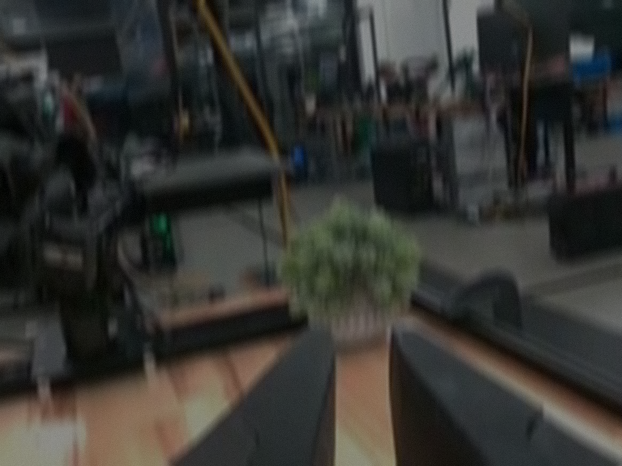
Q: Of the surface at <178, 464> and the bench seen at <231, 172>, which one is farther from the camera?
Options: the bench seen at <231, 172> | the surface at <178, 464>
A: the bench seen at <231, 172>
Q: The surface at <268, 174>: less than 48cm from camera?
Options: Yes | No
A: No
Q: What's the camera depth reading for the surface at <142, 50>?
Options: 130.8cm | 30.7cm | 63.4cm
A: 130.8cm
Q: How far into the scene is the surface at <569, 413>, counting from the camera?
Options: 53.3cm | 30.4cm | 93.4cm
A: 53.3cm
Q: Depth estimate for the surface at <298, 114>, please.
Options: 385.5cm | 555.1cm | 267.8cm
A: 555.1cm
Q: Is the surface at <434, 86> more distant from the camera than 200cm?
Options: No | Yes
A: Yes
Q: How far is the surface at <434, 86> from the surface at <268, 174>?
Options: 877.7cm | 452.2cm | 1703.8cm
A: 452.2cm
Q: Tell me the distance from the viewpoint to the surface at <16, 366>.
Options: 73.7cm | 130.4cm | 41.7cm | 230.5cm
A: 73.7cm
